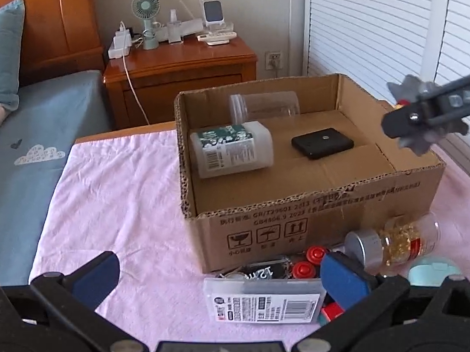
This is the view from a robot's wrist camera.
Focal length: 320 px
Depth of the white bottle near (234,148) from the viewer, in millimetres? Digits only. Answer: 330
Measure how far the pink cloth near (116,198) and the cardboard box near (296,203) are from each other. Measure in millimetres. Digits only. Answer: 224
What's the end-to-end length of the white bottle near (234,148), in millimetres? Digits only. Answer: 83
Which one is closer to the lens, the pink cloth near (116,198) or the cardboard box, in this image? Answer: cardboard box
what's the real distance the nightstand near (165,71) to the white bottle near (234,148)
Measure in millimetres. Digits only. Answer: 662
